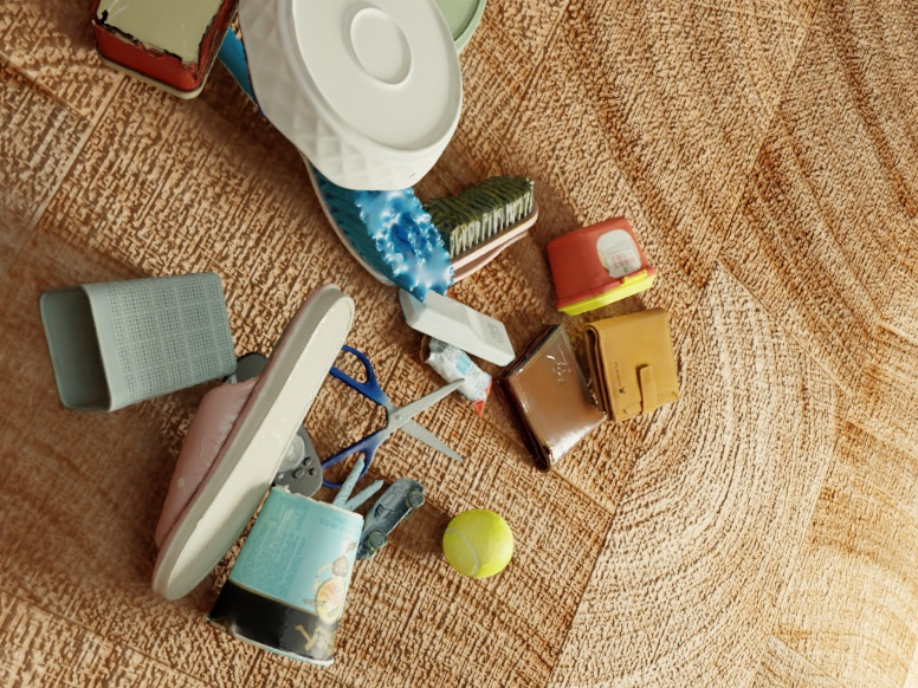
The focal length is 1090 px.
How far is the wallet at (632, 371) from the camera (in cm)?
114.2
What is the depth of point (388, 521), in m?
0.95
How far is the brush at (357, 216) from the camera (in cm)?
88.7
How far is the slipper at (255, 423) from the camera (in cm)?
82.3
